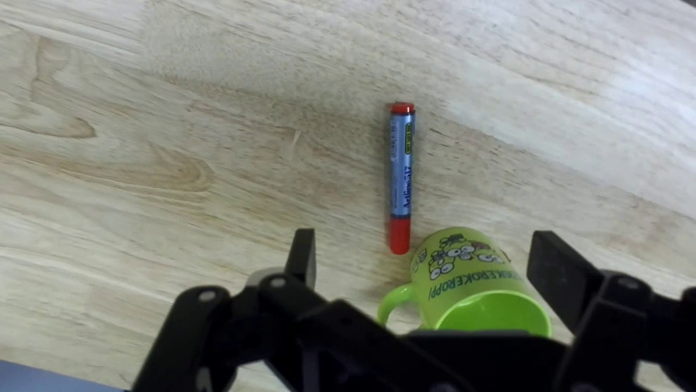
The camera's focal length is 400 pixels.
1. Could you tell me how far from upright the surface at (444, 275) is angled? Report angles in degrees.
1°
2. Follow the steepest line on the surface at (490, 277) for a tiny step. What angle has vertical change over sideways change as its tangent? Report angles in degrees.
89°
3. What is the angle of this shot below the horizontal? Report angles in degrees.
68°
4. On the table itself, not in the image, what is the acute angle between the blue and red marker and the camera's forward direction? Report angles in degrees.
2°
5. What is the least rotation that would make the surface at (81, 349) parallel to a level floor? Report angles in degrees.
0°
